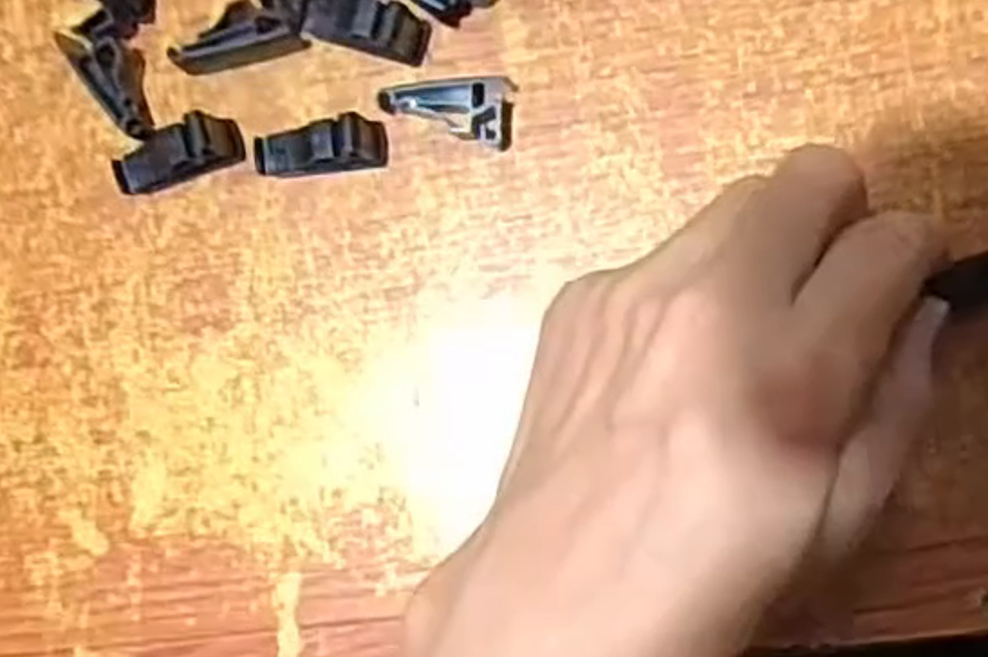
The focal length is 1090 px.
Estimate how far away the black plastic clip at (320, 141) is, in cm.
25.3
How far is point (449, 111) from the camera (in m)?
0.247
